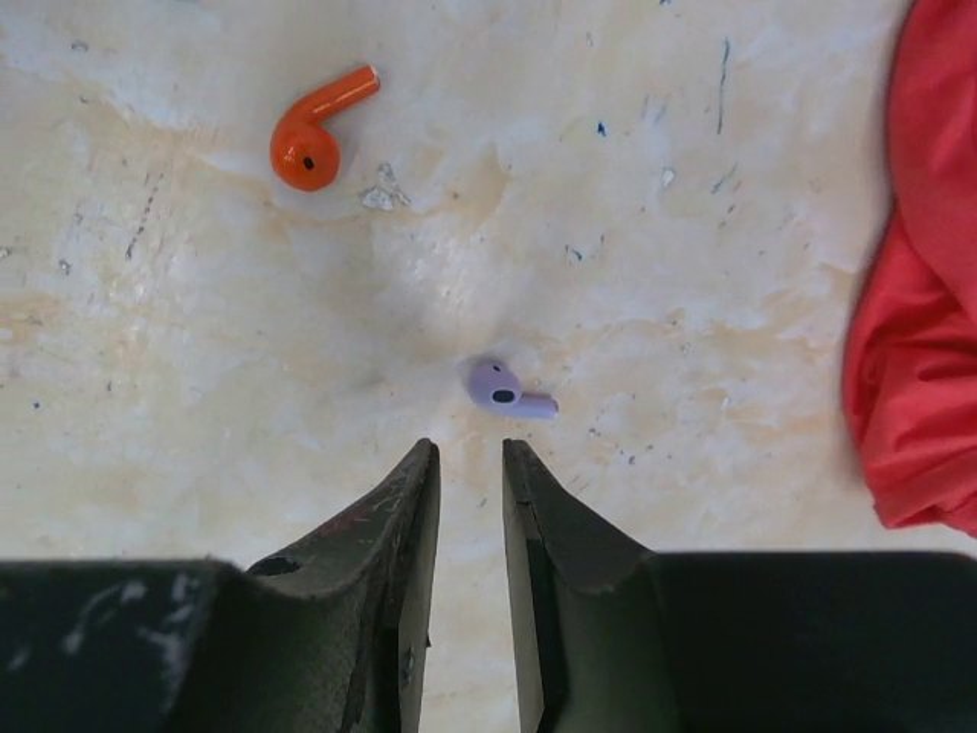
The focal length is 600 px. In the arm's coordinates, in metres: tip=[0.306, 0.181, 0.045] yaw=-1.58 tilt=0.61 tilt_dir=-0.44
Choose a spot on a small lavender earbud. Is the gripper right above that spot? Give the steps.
Small lavender earbud: at (493, 385)
Where the gripper would land: (443, 404)
Error right in the picture ≈ 0.012 m
Error up in the picture ≈ 0.009 m
Picture right, in the arm's axes = (cos(yaw), sin(yaw)) = (cos(-1.58), sin(-1.58)) = (-0.009, -1.000)
Picture up, in the arm's axes = (-sin(yaw), cos(yaw)) = (1.000, -0.009)
Move = error right × picture right + error up × picture up = 0.012 × (-0.009, -1.000) + 0.009 × (1.000, -0.009) = (0.009, -0.012) m
New position = tip + move = (0.306, 0.181) + (0.009, -0.012) = (0.315, 0.169) m
Length of the move = √(0.009² + (-0.012)²) = 0.015 m
Lined up (within 0.02 m)? 0.015 < 0.02, so yes
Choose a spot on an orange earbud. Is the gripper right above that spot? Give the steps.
Orange earbud: at (307, 156)
Where the gripper would land: (443, 404)
Error right in the picture ≈ -0.034 m
Error up in the picture ≈ 0.069 m
Picture right, in the arm's axes = (cos(yaw), sin(yaw)) = (cos(-1.58), sin(-1.58)) = (-0.009, -1.000)
Picture up, in the arm's axes = (-sin(yaw), cos(yaw)) = (1.000, -0.009)
Move = error right × picture right + error up × picture up = -0.034 × (-0.009, -1.000) + 0.069 × (1.000, -0.009) = (0.069, 0.033) m
New position = tip + move = (0.306, 0.181) + (0.069, 0.033) = (0.375, 0.214) m
Length of the move = √(0.069² + 0.033²) = 0.076 m
Lined up (within 0.02 m)? 0.076 ≥ 0.02, so no
